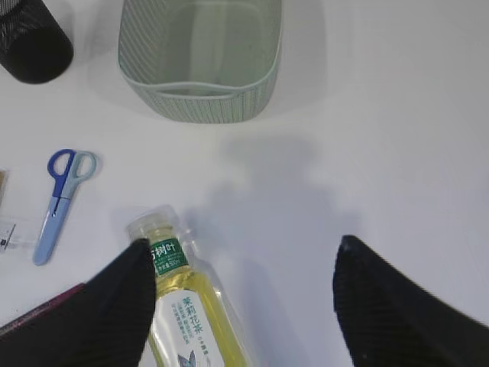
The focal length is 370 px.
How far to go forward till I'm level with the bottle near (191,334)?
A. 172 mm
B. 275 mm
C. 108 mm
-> C
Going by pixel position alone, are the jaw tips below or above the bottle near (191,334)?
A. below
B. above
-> B
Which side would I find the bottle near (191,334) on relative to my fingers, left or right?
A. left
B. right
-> A
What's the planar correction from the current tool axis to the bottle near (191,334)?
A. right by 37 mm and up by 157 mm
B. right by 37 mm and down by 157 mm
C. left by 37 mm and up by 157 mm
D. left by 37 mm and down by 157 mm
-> D
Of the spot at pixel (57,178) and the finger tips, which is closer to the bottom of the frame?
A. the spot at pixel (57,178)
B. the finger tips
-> B
